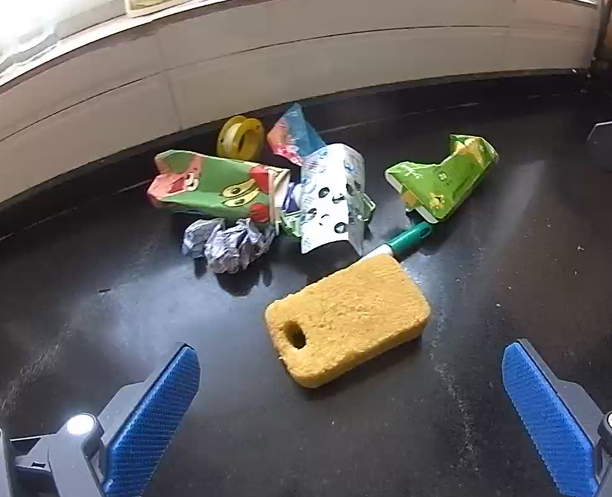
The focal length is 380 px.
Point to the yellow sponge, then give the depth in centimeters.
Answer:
(348, 318), 24.1 centimeters

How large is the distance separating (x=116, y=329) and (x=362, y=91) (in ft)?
1.212

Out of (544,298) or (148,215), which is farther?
(148,215)

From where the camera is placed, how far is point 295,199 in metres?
0.328

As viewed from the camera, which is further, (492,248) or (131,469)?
(492,248)

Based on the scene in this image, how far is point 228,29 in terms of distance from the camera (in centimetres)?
33.2

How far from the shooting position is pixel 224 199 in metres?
0.315

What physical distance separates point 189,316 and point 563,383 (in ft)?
0.879

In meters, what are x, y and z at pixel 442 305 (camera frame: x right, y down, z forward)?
(0.105, 0.045, 0.275)

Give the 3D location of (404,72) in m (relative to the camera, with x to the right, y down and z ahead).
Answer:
(0.121, -0.222, 0.428)

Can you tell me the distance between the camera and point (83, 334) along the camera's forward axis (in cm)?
28.4

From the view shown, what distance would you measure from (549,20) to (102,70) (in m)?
0.605

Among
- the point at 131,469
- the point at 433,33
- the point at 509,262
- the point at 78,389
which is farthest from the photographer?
the point at 433,33

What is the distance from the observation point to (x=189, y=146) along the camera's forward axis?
0.398 metres

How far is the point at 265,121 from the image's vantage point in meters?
0.405

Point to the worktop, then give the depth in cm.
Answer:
[560,282], 27.4 cm

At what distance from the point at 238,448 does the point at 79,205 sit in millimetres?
341

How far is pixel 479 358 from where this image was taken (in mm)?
243

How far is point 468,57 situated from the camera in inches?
16.99
